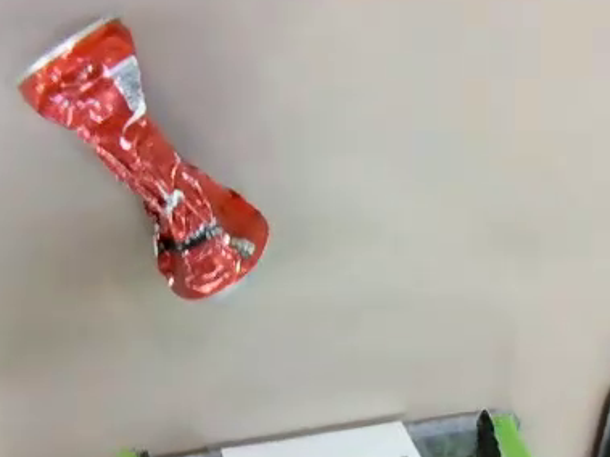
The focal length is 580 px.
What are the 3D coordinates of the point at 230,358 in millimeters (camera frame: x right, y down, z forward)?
(-38, 67, 295)

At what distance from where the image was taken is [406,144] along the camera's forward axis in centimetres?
30.5

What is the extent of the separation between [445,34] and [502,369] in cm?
20.9

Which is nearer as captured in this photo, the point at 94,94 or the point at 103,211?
the point at 94,94

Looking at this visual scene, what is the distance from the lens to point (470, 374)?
0.347 meters

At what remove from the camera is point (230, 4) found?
263 mm

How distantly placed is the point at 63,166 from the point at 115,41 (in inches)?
2.86

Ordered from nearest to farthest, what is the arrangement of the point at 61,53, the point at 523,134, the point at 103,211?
the point at 61,53 → the point at 103,211 → the point at 523,134

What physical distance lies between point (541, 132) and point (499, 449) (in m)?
0.260

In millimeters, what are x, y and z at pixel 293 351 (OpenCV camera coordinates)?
(-6, 65, 306)

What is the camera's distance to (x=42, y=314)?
0.852 feet

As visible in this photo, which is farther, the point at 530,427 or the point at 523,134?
the point at 530,427

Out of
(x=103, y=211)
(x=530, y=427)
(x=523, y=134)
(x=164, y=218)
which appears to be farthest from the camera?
(x=530, y=427)

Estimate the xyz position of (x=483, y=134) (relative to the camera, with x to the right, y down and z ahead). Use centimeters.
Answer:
(10.1, -5.5, 31.9)

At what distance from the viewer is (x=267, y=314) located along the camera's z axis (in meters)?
0.297

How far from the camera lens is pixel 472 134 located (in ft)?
1.037

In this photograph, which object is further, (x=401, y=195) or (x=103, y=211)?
(x=401, y=195)

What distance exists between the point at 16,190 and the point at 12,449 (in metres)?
0.137

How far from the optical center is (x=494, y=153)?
0.323m

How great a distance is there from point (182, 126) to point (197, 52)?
0.117ft

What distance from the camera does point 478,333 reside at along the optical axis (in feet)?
1.125

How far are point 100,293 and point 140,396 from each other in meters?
0.059

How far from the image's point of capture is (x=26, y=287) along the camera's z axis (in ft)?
0.837
